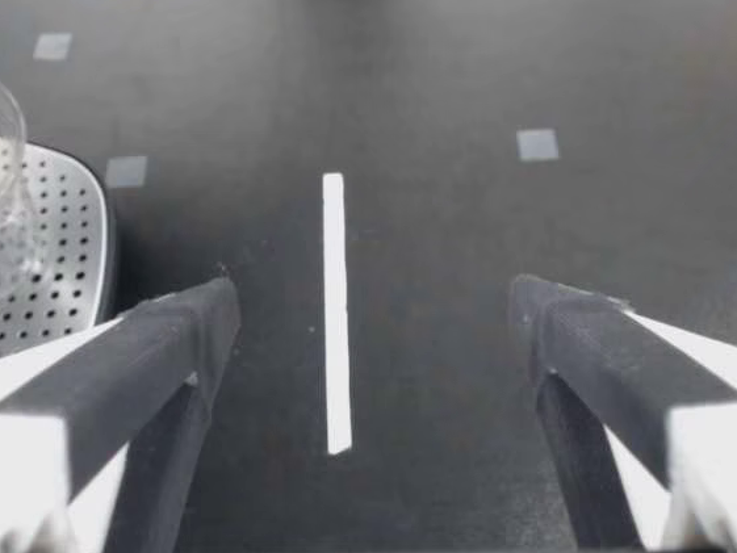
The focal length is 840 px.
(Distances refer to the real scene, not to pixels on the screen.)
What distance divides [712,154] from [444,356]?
174 millimetres

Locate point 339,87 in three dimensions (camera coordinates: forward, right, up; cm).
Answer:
(44.5, -1.5, 10.1)

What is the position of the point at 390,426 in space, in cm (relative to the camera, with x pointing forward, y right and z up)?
(35.4, 0.9, -6.3)

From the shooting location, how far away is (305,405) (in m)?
0.361

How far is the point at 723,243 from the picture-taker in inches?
15.32

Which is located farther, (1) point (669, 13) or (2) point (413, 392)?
(1) point (669, 13)

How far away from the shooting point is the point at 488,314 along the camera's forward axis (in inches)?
14.84

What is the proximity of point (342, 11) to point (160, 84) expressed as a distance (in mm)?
110

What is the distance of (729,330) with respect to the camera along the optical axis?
36.8 centimetres

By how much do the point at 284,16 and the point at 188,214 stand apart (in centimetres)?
13.9

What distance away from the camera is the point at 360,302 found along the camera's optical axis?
38.3cm

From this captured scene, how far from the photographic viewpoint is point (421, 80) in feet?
1.458

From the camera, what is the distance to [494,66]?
44.7 cm

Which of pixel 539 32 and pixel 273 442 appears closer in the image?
pixel 273 442

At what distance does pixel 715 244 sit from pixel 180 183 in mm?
259

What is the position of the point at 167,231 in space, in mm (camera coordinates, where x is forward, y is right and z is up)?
(405, -97, 22)

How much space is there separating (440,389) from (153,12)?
27.9 centimetres

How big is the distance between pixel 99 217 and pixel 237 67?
0.417ft

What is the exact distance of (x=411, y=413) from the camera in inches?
14.04

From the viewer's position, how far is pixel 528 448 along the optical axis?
347mm
